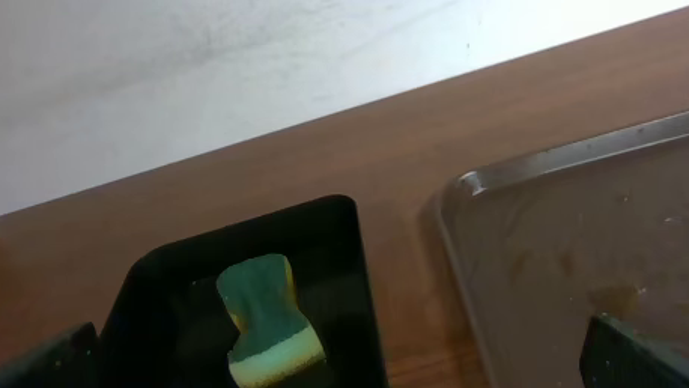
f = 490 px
the brown tray located at (650, 224) depth along approach from the jaw tips = 18.8 centimeters.
the brown tray located at (650, 224) sideways distance from gripper = 19.1 centimeters to the right.
